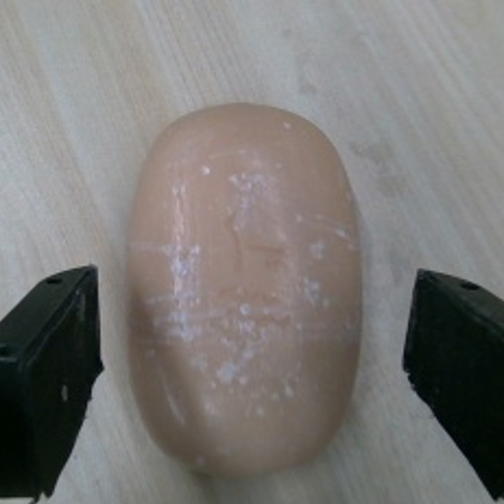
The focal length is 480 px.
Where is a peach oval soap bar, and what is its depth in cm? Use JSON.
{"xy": [243, 265], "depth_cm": 10.8}
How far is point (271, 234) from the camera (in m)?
0.109
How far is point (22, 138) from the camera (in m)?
0.137
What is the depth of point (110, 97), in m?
0.138
